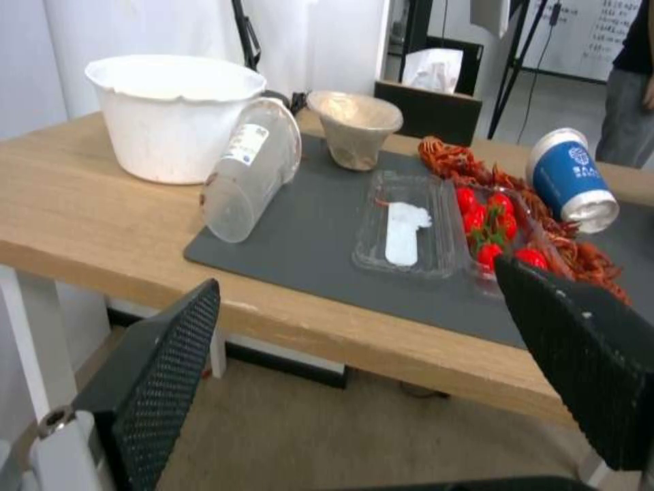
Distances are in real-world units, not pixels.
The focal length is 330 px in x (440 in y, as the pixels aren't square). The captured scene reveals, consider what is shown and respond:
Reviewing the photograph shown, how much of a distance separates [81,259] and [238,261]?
0.463ft

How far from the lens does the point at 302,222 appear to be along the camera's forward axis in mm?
399

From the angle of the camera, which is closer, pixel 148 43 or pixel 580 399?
pixel 580 399

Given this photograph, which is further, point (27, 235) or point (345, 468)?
point (345, 468)

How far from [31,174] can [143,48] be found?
2.030 feet

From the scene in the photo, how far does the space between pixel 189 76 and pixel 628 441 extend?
2.010ft

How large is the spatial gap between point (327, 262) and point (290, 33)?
642 millimetres

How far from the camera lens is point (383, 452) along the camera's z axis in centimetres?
105.8

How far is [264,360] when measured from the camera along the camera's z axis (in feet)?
4.05

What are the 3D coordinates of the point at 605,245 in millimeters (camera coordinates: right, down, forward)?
(379, -3, 450)

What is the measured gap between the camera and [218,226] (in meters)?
0.34

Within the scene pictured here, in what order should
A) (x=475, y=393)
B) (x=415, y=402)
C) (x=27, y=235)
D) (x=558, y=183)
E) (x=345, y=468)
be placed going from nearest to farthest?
(x=475, y=393) < (x=27, y=235) < (x=558, y=183) < (x=345, y=468) < (x=415, y=402)

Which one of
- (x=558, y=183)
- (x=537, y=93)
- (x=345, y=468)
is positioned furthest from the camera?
(x=537, y=93)

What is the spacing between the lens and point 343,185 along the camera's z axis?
0.49 m

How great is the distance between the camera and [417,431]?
1126mm

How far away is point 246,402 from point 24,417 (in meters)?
0.77

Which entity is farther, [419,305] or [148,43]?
[148,43]

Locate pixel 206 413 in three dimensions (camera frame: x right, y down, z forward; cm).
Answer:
(-38.3, 39.8, 107.4)

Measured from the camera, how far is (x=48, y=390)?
22.89 inches

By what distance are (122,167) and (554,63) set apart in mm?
2863

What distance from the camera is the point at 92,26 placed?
0.92 metres

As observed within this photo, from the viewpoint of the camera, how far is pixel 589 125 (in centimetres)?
268.8

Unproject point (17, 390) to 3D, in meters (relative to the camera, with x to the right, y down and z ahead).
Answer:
(-1.038, 0.358, 1.121)
